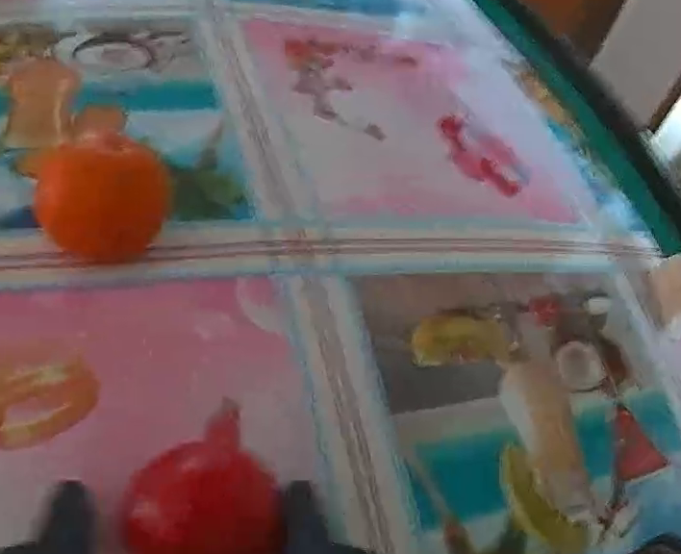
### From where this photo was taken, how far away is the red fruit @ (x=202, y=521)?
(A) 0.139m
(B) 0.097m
(B)

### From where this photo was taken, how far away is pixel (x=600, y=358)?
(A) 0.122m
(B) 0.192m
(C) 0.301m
(B)

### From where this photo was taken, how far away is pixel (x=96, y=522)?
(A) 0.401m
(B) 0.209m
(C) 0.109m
(C)

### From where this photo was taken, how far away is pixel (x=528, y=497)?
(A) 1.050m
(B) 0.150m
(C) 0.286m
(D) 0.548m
(B)

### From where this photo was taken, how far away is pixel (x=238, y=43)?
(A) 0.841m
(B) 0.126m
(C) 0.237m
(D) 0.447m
(C)

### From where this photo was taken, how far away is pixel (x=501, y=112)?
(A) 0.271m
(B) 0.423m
(A)

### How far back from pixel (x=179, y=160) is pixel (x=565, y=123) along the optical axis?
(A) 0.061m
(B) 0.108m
(B)

